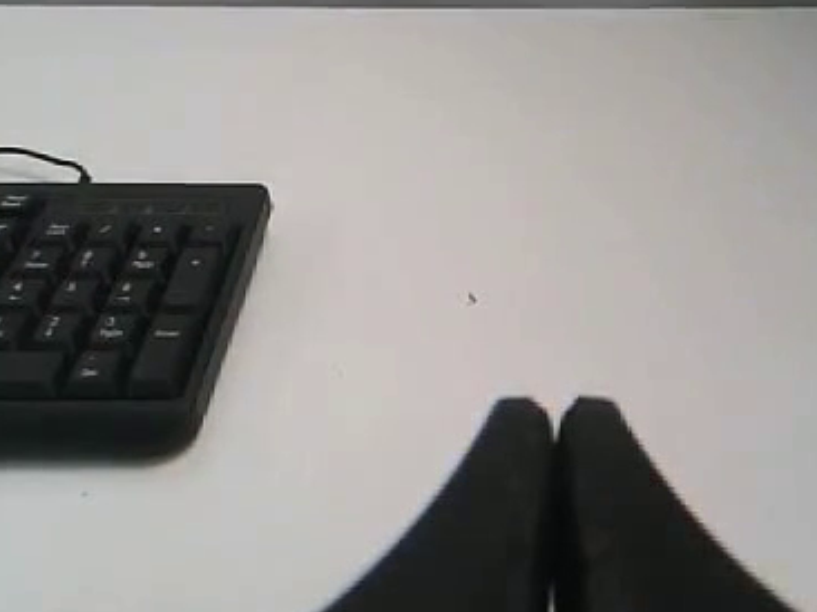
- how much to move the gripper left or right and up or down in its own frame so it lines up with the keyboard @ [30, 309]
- The gripper should go 7.0 inches left and 3.5 inches down.
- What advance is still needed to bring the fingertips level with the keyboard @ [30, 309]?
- 10.1 inches along the approach axis.
